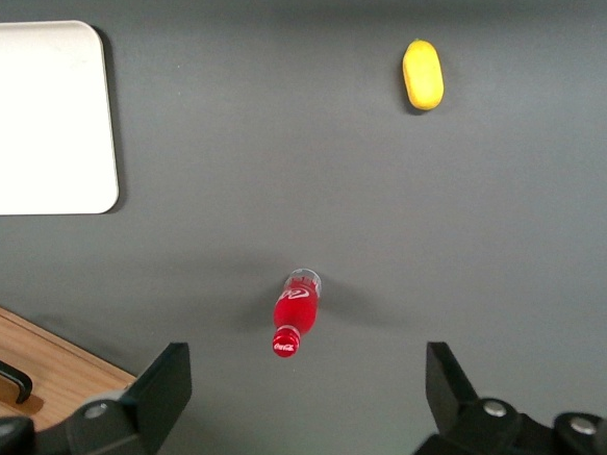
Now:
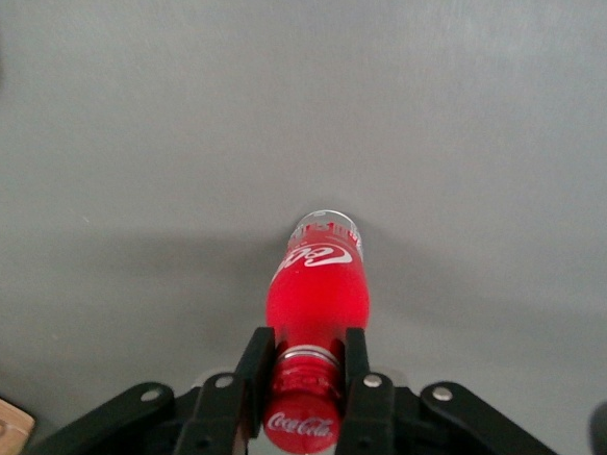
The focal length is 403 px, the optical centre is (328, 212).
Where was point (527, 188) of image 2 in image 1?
[400, 245]
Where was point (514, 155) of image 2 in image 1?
[392, 229]
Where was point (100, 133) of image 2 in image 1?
[177, 225]
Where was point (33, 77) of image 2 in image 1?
[143, 198]
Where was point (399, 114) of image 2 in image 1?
[331, 210]
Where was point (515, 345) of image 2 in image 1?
[402, 328]
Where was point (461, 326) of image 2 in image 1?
[372, 319]
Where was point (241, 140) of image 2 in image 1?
[251, 226]
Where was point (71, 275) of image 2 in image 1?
[161, 300]
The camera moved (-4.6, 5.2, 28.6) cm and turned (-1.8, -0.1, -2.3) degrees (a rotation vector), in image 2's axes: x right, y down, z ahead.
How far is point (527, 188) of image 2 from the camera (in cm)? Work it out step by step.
Match in image 1: (400, 245)
Lens distortion: small
Without the rotation = (400, 245) rotated by (1.8, 0.1, 2.3) degrees = (399, 235)
Parallax in x = 399 - 527 = -128 px
Pixels from centre = 399 - 328 = 71 px
Depth = (focal length · move right - pixels from centre · move ahead) / parallax = (403 · (-4.6) - 71 · 28.6) / (-128) = (-1853.8 - 2030.6) / (-128) = -3884.4 / (-128) = 30.3 cm
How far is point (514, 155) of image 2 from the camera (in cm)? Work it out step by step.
Match in image 1: (392, 229)
Lens distortion: small
Without the rotation = (392, 229) rotated by (1.8, 0.1, 2.3) degrees = (392, 219)
Parallax in x = 392 - 514 = -122 px
Pixels from centre = 392 - 328 = 64 px
Depth = (focal length · move right - pixels from centre · move ahead) / parallax = (403 · (-4.6) - 64 · 28.6) / (-122) = (-1853.8 - 1830.4) / (-122) = -3684.2 / (-122) = 30.2 cm
